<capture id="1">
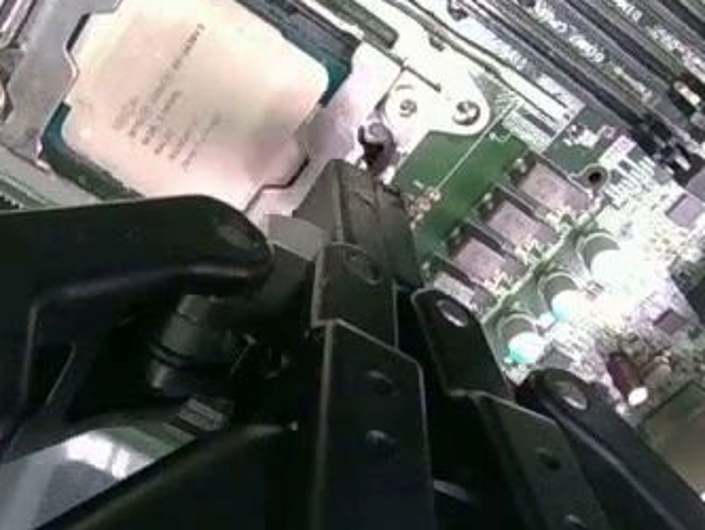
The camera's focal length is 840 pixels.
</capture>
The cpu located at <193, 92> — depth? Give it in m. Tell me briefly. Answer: 0.160 m from the camera.
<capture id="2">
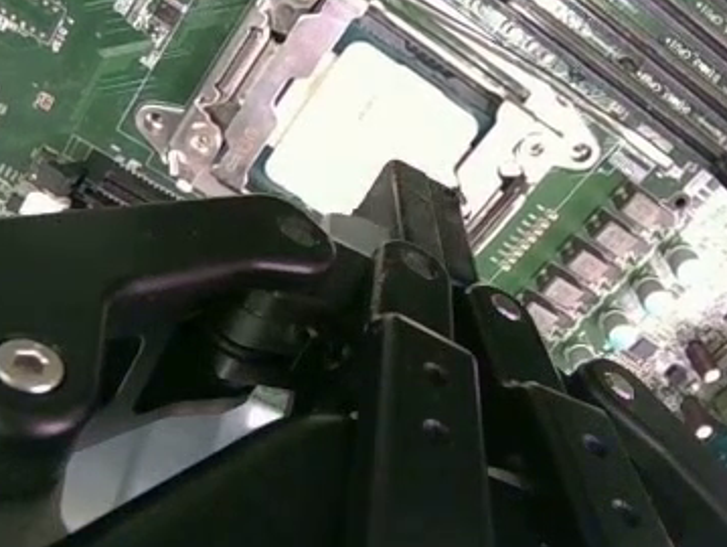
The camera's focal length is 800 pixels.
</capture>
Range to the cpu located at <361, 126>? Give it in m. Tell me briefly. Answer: Somewhere near 0.196 m.
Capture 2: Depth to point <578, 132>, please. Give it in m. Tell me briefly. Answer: It's roughly 0.205 m from the lens.
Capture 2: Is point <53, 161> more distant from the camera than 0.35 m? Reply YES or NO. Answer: NO.
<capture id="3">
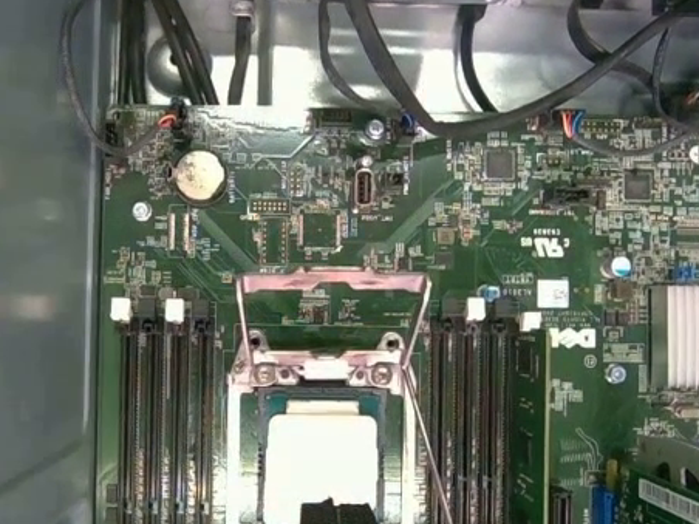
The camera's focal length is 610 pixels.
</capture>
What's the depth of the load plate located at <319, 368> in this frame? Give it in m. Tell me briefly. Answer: The camera is 0.241 m from the load plate located at <319, 368>.
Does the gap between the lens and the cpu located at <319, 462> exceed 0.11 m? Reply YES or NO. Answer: YES.
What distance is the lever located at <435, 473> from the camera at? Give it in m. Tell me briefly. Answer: The lever located at <435, 473> sits about 0.246 m away.
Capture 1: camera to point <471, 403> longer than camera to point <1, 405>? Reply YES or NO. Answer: YES.
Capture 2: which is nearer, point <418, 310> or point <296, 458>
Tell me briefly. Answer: It's point <296, 458>.
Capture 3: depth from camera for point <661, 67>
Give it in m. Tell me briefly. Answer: The camera is 0.261 m from point <661, 67>.
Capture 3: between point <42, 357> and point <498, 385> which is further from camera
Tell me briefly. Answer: Point <498, 385>, by depth.
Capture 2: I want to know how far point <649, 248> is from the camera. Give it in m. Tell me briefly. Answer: Roughly 0.224 m from the viewpoint.
